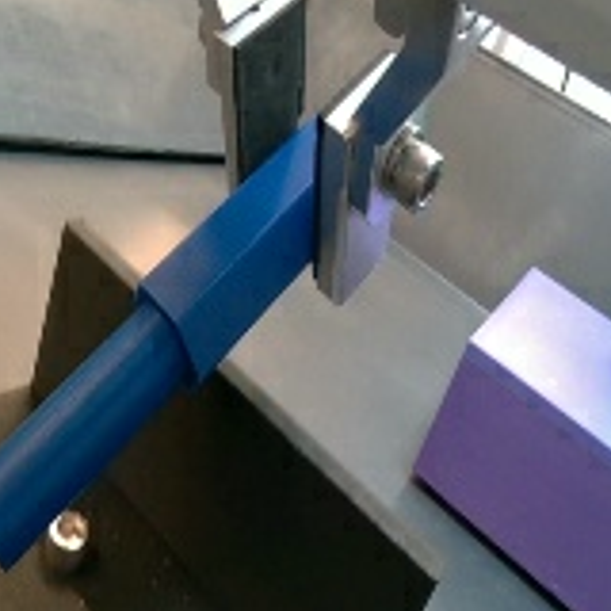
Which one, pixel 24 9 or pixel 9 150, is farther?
pixel 24 9

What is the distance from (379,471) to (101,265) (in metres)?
0.139

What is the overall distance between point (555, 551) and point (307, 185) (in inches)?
6.41

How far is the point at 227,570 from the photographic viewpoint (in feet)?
0.477

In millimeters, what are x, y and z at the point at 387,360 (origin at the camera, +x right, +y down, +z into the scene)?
(46, 24, 343)

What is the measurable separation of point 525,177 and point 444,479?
1.086 feet

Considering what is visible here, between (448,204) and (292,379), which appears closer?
(292,379)

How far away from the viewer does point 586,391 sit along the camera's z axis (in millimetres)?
260

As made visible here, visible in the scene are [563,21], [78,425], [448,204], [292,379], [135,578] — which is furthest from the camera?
[448,204]

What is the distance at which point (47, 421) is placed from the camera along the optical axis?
11.4cm

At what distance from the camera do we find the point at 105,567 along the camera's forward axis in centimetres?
14.0

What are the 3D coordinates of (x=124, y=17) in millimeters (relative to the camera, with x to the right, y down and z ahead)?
(-125, -148, 408)

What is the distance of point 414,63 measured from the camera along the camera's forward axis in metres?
0.113

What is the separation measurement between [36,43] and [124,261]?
0.752 feet

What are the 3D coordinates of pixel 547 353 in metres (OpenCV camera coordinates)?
(0.110, 0.017, 0.277)

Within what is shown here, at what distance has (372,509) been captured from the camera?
0.424 feet

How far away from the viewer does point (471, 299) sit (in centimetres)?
52.7

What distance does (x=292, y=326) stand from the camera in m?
0.316

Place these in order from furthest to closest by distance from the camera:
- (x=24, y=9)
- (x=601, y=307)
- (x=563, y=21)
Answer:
(x=601, y=307)
(x=24, y=9)
(x=563, y=21)

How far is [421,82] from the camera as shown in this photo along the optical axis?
114mm

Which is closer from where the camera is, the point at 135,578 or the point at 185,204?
the point at 135,578

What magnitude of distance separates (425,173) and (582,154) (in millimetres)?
448

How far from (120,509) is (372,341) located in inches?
8.57
